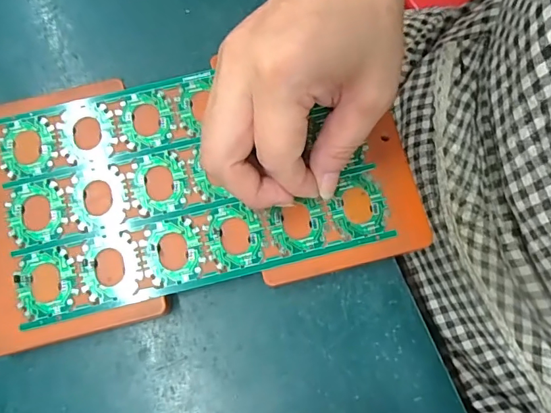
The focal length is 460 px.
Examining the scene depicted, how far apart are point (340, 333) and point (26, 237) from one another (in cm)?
17.6

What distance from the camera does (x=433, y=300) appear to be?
32.1 centimetres

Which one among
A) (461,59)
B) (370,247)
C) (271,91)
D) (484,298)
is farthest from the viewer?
(461,59)

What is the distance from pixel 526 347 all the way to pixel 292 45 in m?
0.22

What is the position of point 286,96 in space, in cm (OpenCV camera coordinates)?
(0.5, -4.4, 18.5)

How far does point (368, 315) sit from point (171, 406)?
0.12m

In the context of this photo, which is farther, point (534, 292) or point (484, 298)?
point (484, 298)

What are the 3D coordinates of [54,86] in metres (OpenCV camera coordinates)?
(-0.136, -0.074, 0.284)

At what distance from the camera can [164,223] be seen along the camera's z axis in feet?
0.81

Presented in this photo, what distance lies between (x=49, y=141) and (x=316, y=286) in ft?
0.56

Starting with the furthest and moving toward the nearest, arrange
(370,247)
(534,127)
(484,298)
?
(484,298), (370,247), (534,127)

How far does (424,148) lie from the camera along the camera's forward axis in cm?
31.4

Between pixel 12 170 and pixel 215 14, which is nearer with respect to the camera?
pixel 12 170

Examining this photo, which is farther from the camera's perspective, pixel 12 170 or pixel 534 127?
pixel 12 170

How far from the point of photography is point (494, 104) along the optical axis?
0.786 feet

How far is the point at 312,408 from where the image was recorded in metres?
0.24

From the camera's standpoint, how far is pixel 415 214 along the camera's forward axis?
0.819 feet

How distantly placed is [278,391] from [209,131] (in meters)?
0.14

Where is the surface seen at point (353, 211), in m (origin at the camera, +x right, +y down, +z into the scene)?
(0.042, 0.003, 0.249)

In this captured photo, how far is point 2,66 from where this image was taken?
288 millimetres

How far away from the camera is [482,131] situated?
0.912 feet

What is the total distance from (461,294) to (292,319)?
11.8 centimetres

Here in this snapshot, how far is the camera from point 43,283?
241 millimetres
